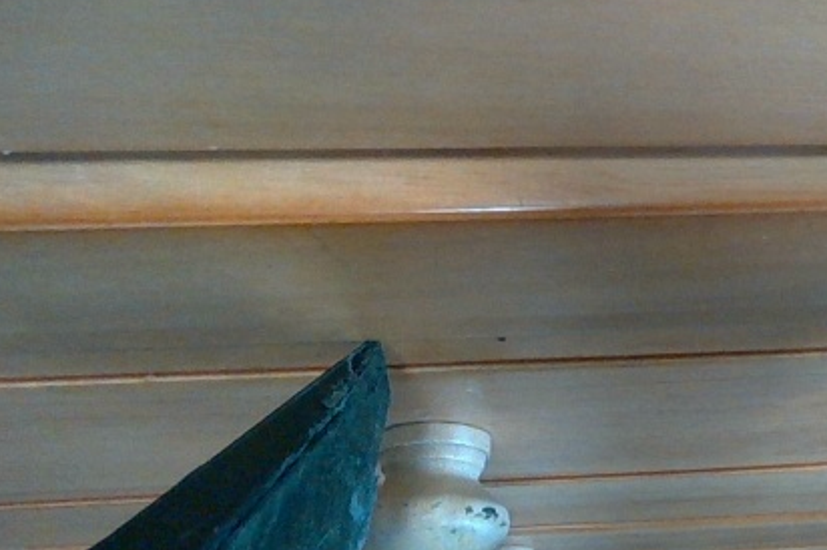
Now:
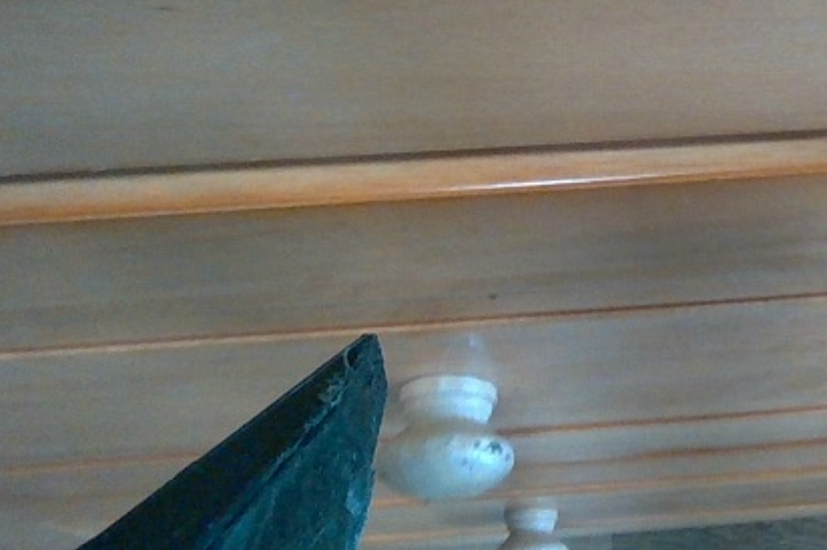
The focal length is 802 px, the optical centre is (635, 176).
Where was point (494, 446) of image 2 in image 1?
[489, 511]
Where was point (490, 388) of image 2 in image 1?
[486, 438]
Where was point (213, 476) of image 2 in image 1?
on the gripper
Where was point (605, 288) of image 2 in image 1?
[639, 333]
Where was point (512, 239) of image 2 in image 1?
[538, 274]
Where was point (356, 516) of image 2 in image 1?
on the gripper
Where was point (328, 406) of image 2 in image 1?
on the gripper
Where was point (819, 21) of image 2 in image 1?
out of view
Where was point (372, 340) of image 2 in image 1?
on the gripper
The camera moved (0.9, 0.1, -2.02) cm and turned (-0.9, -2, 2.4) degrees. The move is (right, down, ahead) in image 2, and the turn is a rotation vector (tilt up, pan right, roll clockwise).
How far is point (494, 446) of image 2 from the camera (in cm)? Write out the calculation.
Same point in image 1: (489, 511)
Lens distortion: small
Without the rotation = (489, 511) rotated by (0.9, 2, -2.4) degrees = (532, 500)
Disparity in y = 500 - 446 = 54 px
Pixels from centre = 500 - 176 = 324 px
Depth = (focal length * move down - pixels from centre * move ahead) / disparity = (802 * 0.1 - 324 * (-2.02)) / 54 = (80.2 - (-654.48)) / 54 = 734.68 / 54 = 13.6 cm
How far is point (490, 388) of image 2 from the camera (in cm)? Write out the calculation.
Same point in image 1: (486, 438)
Lens distortion: small
Without the rotation = (486, 438) rotated by (0.9, 2, -2.4) degrees = (526, 428)
Disparity in y = 428 - 388 = 40 px
Pixels from centre = 428 - 176 = 252 px
Depth = (focal length * move down - pixels from centre * move ahead) / disparity = (802 * 0.1 - 252 * (-2.02)) / 40 = (80.2 - (-509.04)) / 40 = 589.24 / 40 = 14.7 cm
